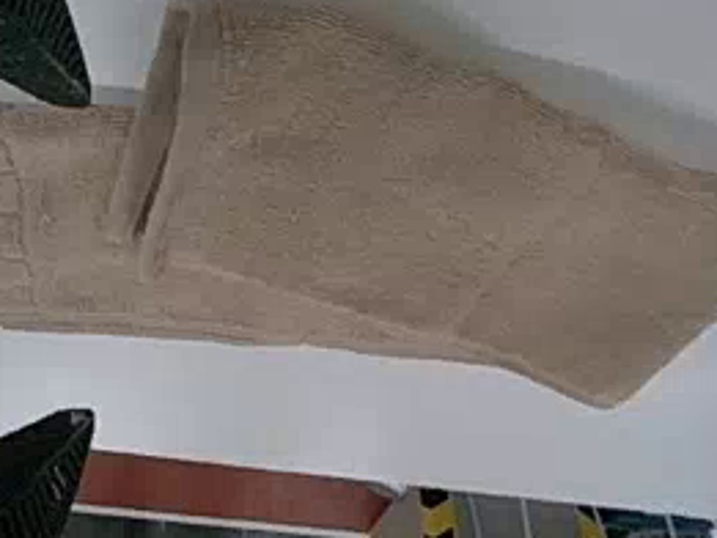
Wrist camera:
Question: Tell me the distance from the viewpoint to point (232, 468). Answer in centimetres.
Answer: 250.0

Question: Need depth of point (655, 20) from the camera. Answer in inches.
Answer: 10.1

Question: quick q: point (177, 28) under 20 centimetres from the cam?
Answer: no

